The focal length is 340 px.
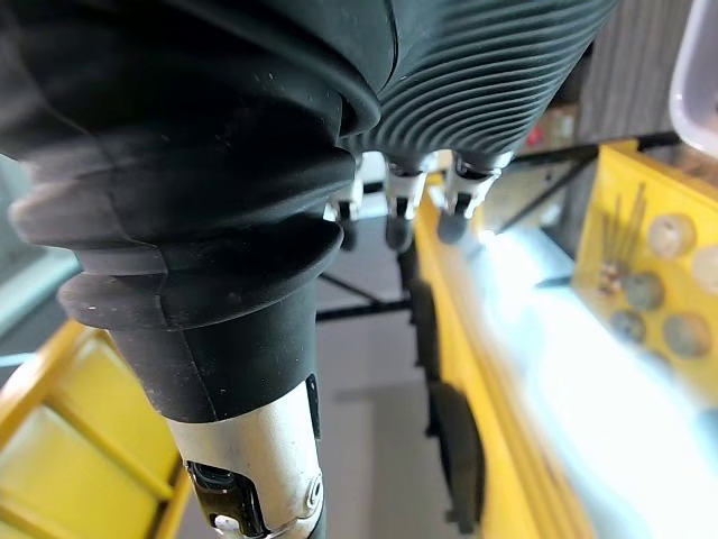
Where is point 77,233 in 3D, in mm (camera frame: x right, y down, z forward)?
(-43, -8, 53)

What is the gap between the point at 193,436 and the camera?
0.083 m

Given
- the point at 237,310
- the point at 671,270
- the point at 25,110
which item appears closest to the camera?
the point at 25,110

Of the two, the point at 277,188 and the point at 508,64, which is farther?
the point at 508,64

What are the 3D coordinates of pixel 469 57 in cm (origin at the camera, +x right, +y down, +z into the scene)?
(2.9, -5.6, 8.3)

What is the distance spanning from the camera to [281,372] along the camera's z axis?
84 mm

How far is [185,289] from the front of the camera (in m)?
0.062

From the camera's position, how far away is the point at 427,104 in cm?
10.0

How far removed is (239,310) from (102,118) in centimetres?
3.5

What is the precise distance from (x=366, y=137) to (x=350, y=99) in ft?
0.148

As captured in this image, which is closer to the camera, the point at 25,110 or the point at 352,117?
the point at 25,110

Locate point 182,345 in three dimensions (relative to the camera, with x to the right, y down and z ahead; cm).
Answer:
(-3.5, 1.3, 7.0)

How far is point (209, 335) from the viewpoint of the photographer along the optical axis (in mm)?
71

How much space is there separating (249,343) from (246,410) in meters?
0.019

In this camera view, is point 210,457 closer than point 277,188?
No

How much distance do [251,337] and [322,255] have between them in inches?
0.95

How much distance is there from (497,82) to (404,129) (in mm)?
29

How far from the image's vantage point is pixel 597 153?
747 mm

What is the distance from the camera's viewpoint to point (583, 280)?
84.2 cm

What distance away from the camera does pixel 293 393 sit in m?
0.089

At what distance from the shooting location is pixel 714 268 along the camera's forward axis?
20.33 inches

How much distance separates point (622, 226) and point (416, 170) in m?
0.760

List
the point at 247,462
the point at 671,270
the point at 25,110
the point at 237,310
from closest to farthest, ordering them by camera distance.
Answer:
the point at 25,110 → the point at 237,310 → the point at 247,462 → the point at 671,270
